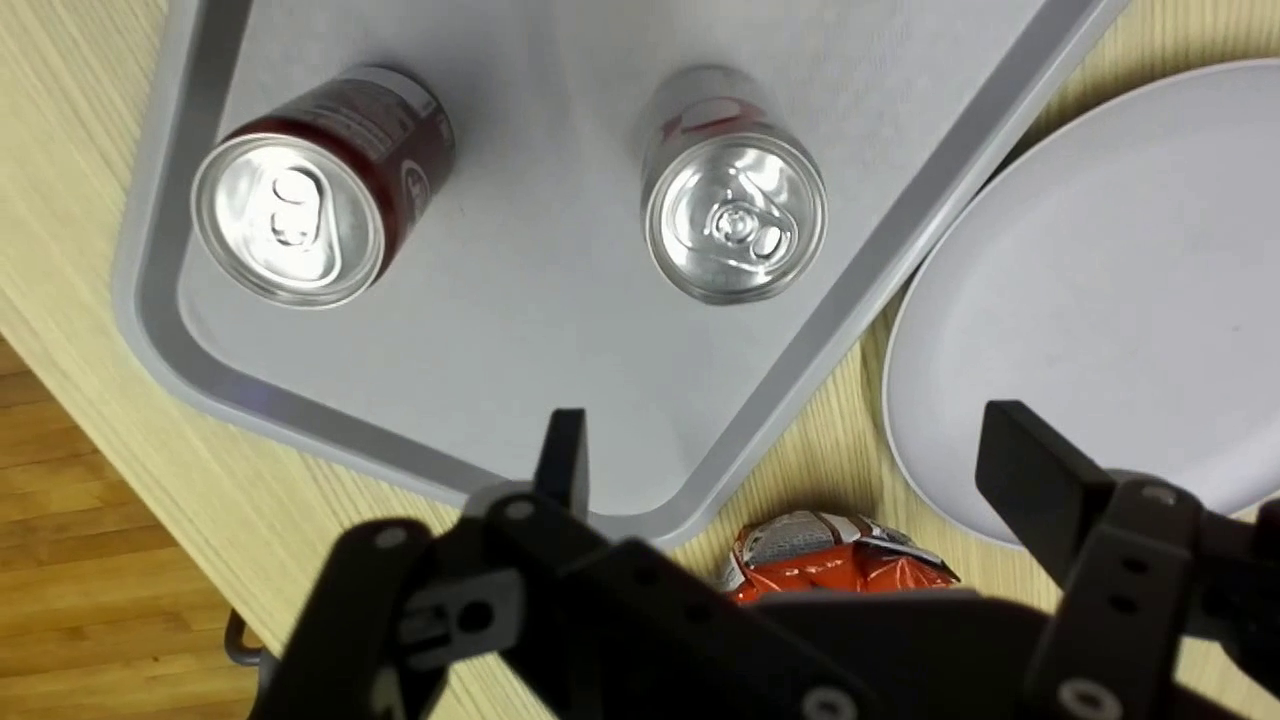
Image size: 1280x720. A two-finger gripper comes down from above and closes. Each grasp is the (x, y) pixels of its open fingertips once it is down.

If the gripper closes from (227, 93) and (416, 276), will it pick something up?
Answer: Yes

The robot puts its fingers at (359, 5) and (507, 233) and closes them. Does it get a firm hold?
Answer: No

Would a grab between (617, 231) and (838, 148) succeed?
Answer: Yes

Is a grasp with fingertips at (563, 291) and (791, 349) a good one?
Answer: No

